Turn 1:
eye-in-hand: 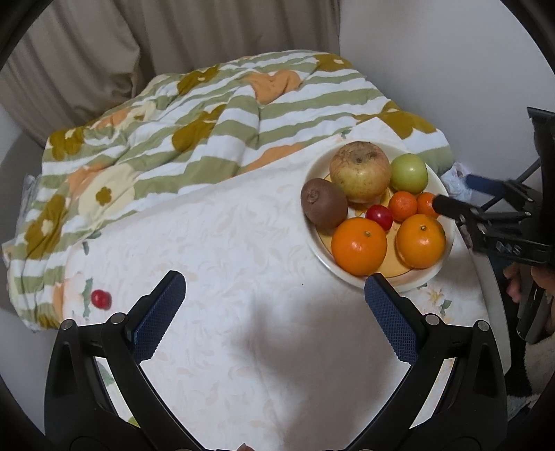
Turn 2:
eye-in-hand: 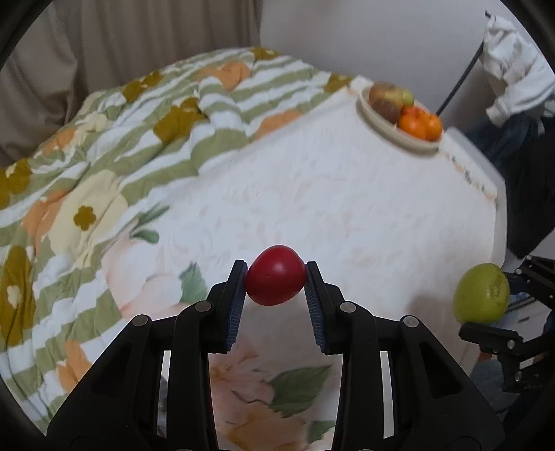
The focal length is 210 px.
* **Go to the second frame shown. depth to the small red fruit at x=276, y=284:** 10.3 centimetres
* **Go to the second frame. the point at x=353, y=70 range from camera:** 84.7 centimetres
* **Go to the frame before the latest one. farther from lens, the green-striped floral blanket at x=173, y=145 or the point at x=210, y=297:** the green-striped floral blanket at x=173, y=145
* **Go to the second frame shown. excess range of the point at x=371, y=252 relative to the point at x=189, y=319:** 15.6 centimetres
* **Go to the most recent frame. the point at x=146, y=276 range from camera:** 18.9 centimetres
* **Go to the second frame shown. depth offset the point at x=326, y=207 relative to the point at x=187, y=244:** 3.6 centimetres
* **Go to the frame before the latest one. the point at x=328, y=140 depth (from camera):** 32.7 centimetres
